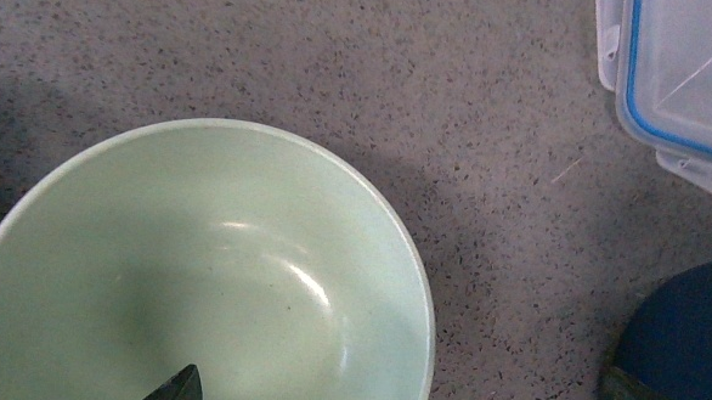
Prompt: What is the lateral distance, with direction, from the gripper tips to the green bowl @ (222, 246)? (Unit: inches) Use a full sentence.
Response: For the fingers to line up with the green bowl, the hand should shift 2.3 inches left.

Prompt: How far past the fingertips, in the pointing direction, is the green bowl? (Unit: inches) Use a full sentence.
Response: Depth-wise, along the approach, the green bowl lies in front of the fingers by 3.6 inches.

